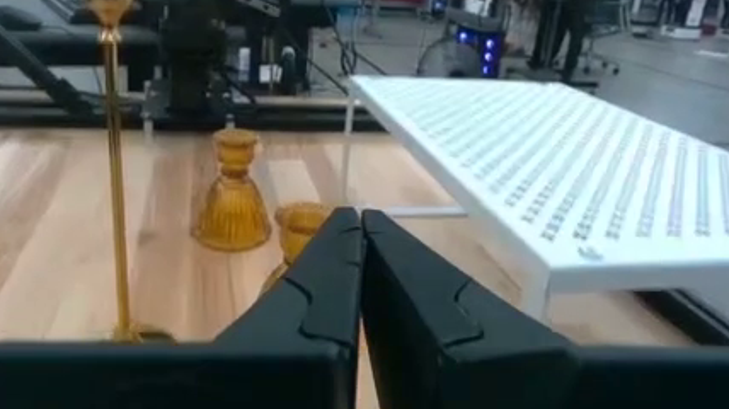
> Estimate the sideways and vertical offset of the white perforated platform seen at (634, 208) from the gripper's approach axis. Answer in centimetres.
Go 15.0 centimetres right and 7.1 centimetres down.
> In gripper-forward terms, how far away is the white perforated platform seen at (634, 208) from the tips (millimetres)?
Still 144 millimetres.
